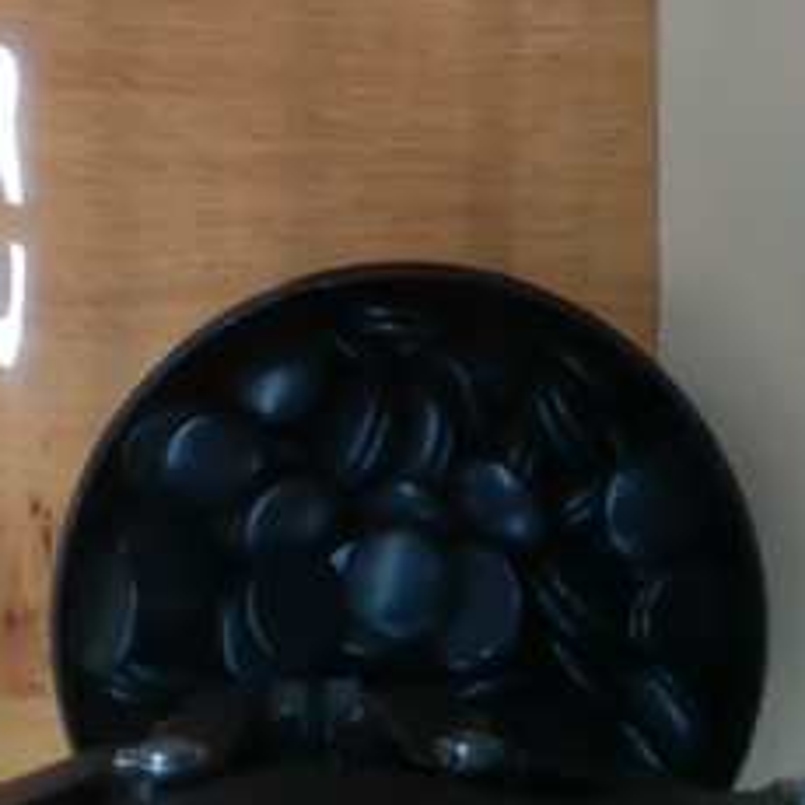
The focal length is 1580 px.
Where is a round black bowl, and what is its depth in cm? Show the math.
Position in the image: (502, 379)
Edges: (73, 495), (755, 536)
Size in the image = sqrt((755 - 73)^2 + (536 - 495)^2) = 683 px
Physical size: about 12.6 cm
Distance = focal length * physical size / size in the image = 1580 * 12.6 / 683 = 29.1 cm
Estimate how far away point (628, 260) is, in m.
0.33
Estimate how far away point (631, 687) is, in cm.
29.4
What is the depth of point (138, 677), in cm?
28.5
